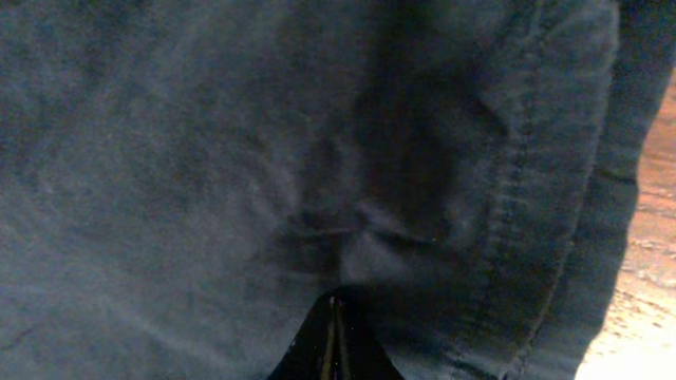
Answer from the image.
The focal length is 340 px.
- farther target (pixel (33, 134), pixel (420, 132)): Pixel (33, 134).
- farther target (pixel (175, 20), pixel (462, 154)): Pixel (175, 20).
- farther target (pixel (540, 43), pixel (293, 333)): Pixel (293, 333).
- camera depth of pixel (307, 165): 0.093 m.
- d(pixel (420, 132), pixel (307, 165)): 0.031 m.
